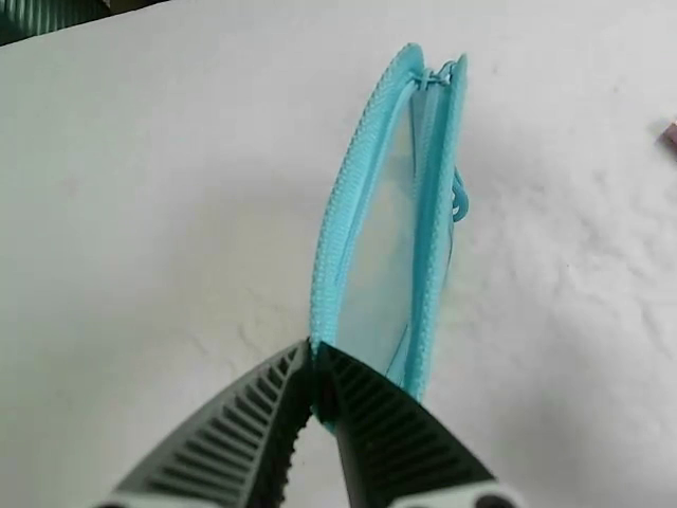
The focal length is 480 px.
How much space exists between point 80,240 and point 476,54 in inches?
11.96

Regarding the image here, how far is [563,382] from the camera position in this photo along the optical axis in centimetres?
29.0

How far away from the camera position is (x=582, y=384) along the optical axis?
0.288m

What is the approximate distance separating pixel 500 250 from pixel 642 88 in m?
0.136

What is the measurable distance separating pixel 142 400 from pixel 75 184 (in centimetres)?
16.2

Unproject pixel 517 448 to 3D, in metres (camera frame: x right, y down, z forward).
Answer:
(0.109, 0.116, 0.290)

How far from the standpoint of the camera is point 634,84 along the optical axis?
0.304 m

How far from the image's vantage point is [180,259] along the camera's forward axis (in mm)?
331

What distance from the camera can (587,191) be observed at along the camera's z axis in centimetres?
30.0

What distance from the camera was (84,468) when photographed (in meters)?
0.322

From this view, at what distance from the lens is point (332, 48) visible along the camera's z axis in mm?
336

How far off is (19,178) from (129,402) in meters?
0.186

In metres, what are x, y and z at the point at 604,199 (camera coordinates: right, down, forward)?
(0.165, -0.035, 0.298)

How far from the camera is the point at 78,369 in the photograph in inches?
13.04

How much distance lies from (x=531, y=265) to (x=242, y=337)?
0.628 ft

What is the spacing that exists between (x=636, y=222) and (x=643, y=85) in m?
0.089

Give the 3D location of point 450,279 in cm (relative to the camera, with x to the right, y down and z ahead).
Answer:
(7.2, 1.5, 30.5)

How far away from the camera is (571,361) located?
29.0 centimetres
